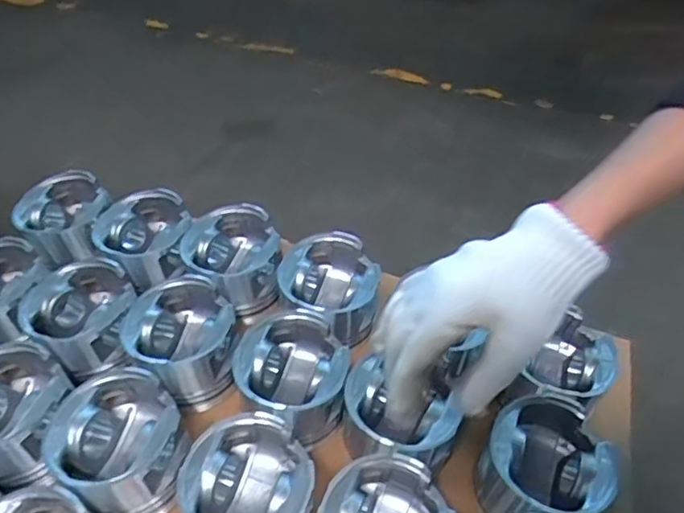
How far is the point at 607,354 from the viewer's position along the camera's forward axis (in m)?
0.603

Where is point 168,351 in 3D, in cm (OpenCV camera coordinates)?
(-18.5, 10.2, 61.9)

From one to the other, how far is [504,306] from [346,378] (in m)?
0.254

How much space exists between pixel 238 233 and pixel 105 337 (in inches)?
7.79

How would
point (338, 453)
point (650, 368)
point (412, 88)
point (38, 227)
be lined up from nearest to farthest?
point (338, 453), point (38, 227), point (650, 368), point (412, 88)

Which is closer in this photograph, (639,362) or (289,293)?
(289,293)

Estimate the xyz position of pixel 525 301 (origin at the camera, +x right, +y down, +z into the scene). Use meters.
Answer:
(0.107, 0.026, 0.338)

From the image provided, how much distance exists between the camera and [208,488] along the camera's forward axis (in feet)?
1.613

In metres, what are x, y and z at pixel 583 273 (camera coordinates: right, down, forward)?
(0.140, 0.010, 0.336)

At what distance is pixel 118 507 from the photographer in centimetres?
50.8

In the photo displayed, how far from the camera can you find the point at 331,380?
54.9 cm

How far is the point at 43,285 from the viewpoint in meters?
0.629

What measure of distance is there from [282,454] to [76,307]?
0.298m

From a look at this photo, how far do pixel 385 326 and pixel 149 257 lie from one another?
370mm

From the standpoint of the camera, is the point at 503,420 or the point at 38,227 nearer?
the point at 503,420

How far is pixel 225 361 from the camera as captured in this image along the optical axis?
1.966 ft

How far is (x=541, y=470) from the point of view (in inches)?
22.55

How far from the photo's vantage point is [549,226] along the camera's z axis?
341 millimetres

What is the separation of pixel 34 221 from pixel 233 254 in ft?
0.827

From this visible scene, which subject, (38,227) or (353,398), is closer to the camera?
(353,398)

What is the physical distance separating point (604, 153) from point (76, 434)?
2.337 meters

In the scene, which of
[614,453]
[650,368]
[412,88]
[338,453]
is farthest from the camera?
[412,88]

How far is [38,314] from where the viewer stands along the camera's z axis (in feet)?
1.995
